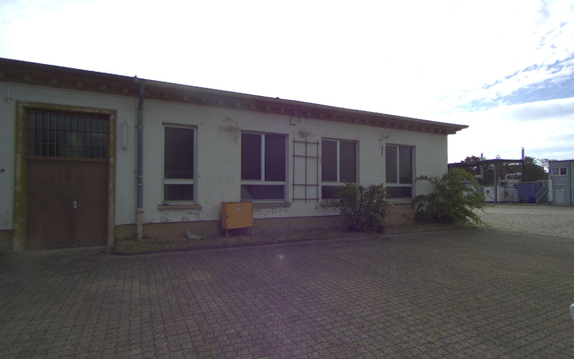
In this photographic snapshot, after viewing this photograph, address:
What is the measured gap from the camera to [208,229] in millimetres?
9082

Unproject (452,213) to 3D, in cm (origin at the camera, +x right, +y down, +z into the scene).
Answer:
(629, 126, 1166)

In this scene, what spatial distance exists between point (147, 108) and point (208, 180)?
8.19 ft

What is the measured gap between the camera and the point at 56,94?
7.51 metres

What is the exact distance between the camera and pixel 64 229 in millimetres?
7634

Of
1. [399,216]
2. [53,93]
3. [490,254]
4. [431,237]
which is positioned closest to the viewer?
[490,254]

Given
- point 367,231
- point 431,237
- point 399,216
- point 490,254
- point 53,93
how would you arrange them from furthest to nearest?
point 399,216
point 367,231
point 431,237
point 53,93
point 490,254

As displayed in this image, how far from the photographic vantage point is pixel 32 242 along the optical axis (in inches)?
289

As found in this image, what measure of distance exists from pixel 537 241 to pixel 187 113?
34.8 ft

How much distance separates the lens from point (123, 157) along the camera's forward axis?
8.14 m

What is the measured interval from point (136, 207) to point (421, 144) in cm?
1112

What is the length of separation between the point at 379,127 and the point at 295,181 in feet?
13.9

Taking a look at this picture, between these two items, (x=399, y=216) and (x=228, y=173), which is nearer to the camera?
(x=228, y=173)

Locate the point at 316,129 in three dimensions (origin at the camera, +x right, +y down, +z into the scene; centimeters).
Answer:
(104, -169, 1080)

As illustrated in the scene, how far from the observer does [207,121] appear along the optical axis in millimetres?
9157

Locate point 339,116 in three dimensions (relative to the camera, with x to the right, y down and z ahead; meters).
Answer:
(1.91, -2.20, 11.16)

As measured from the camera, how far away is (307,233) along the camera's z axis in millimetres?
9223

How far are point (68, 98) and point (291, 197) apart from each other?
21.8ft

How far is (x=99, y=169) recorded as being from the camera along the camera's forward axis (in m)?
7.97

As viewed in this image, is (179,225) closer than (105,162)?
No

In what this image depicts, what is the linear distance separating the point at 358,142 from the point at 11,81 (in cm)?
1016

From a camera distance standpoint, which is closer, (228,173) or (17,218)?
(17,218)

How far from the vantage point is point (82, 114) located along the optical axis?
7821mm
